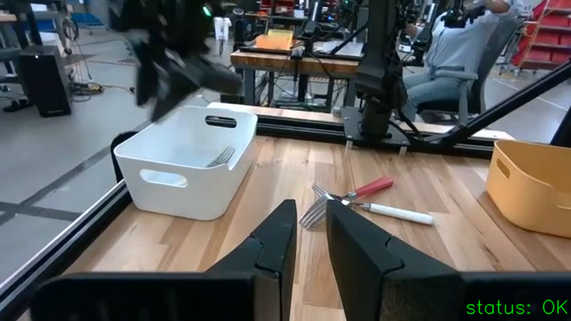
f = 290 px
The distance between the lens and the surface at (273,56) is 155 centimetres.
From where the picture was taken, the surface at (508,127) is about 298 centimetres away.
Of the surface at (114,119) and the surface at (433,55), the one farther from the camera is the surface at (114,119).
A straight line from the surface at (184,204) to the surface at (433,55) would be 166 centimetres long.
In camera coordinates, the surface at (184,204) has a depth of 35 centimetres.
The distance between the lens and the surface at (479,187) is 48 centimetres.
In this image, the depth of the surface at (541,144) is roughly 45 centimetres.
